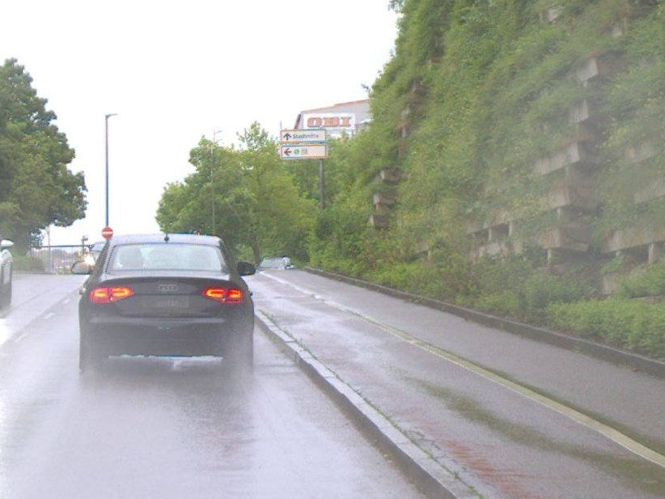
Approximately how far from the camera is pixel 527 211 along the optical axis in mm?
45896

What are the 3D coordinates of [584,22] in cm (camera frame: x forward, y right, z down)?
(4531, 405, -363)

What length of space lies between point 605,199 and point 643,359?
13.4 meters

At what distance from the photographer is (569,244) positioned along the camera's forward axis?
127ft

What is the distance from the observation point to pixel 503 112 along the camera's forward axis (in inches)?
1949

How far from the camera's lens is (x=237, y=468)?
1059 inches

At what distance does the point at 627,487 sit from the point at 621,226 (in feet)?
78.8

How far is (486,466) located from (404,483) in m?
0.74

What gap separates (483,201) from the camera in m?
49.2

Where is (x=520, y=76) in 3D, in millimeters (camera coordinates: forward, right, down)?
(48012, 3218, -2935)

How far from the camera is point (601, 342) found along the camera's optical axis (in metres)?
28.0

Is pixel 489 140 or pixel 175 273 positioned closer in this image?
pixel 175 273

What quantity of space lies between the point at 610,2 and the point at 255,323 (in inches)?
663

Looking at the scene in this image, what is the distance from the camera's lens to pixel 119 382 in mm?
26811

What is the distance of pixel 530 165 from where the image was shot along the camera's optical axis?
4400 centimetres

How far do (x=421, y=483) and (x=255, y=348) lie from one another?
11.1 m

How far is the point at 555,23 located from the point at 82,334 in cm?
2324

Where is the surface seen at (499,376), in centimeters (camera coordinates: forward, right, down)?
(2415, 143, 108)

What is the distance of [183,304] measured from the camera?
26.9 metres
